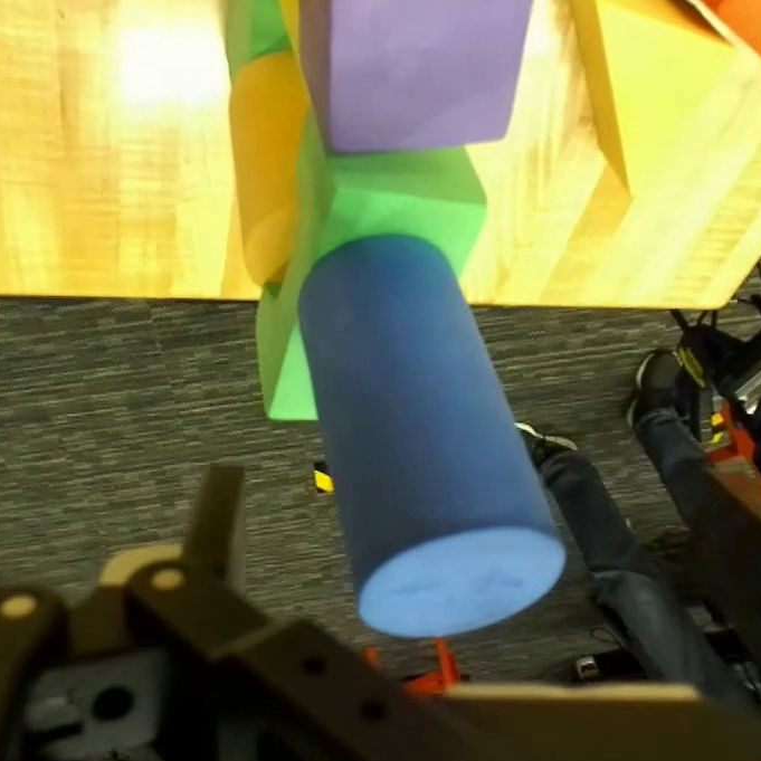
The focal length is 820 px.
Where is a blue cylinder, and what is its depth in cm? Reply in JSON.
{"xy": [444, 510], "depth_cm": 13.9}
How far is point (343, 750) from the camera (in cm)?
7.8
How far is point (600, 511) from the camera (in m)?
2.337
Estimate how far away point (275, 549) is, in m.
2.881
